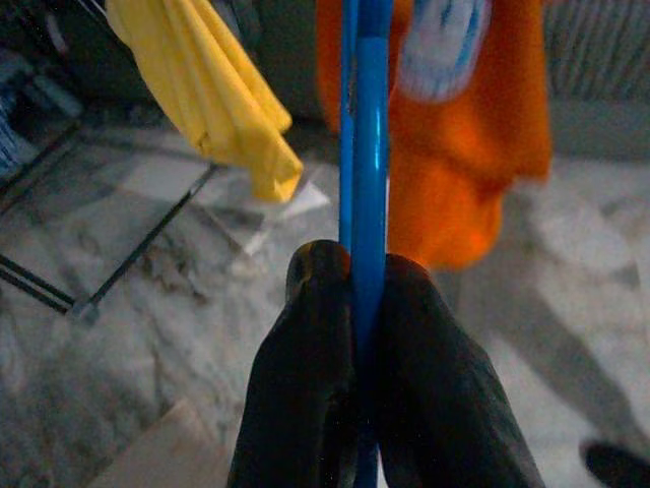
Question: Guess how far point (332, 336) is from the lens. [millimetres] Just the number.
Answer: 63

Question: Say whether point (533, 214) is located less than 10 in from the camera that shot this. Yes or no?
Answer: No.

